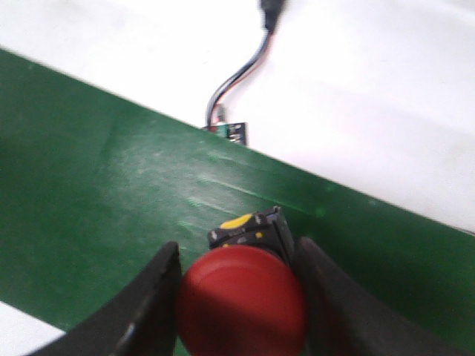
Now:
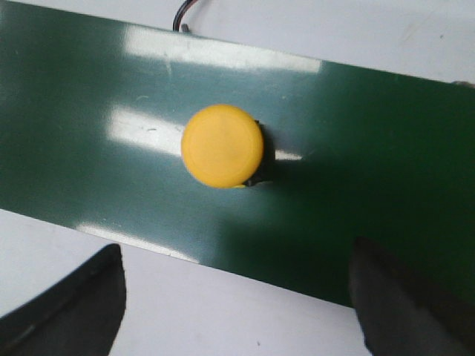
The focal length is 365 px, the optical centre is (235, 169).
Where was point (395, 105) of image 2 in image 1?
[439, 260]
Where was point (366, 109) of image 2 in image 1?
[407, 258]
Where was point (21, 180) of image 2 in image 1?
[19, 267]
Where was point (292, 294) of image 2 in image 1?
out of view
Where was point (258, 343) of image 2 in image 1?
out of view
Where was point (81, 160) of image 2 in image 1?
[87, 257]
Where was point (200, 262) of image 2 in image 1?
out of view
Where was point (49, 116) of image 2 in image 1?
[60, 202]
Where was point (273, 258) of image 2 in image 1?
out of view
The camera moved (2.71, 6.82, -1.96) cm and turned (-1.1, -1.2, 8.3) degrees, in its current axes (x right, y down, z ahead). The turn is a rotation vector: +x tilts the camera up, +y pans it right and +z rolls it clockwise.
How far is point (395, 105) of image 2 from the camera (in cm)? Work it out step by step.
In image 1: (439, 260)
Lens distortion: small
With the camera's turn undone = (439, 260) rotated by (1.1, 1.2, -8.3) degrees = (459, 223)
Shift in y = 223 − 105 = 118 px
Pixels from centre = 223 − 169 = 54 px
Depth = (focal length × move down − pixels from centre × move ahead) / shift = (365 × 6.82 − 54 × (-1.96)) / 118 = (2489.3 − (-105.84)) / 118 = 2595.14 / 118 = 22.0 cm
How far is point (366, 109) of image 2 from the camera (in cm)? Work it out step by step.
In image 1: (407, 258)
Lens distortion: small
With the camera's turn undone = (407, 258) rotated by (1.1, 1.2, -8.3) degrees = (426, 225)
Shift in y = 225 − 109 = 116 px
Pixels from centre = 225 − 169 = 56 px
Depth = (focal length × move down − pixels from centre × move ahead) / shift = (365 × 6.82 − 56 × (-1.96)) / 116 = (2489.3 − (-109.76)) / 116 = 2599.06 / 116 = 22.4 cm
